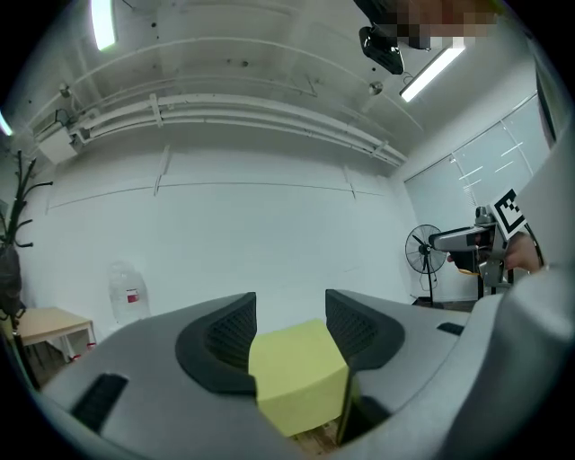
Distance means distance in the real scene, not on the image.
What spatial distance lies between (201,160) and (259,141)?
30.63 inches

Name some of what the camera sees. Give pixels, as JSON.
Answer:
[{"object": "cloth", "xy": [296, 373]}]

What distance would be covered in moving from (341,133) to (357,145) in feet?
1.16

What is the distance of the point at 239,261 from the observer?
44.49 inches

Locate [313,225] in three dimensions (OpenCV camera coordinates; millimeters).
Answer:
(264, -26, 1489)

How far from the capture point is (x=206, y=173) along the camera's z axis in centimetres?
123.8

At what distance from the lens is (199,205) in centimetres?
113.5

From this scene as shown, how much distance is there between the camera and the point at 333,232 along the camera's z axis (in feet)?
5.13

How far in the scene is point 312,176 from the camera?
1.72 m

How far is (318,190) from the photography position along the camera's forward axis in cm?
167.1

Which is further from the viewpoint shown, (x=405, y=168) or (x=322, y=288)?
(x=405, y=168)

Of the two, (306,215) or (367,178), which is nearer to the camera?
(306,215)

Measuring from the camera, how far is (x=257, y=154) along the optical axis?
60.18 inches

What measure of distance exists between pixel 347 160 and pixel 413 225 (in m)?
1.78

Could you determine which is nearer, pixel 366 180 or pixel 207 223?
pixel 207 223

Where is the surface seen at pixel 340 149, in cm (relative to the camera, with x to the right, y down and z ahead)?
(94.2, -144.1, 218.6)

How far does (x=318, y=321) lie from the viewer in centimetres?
96.6

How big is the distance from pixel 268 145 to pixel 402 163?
107.44 inches
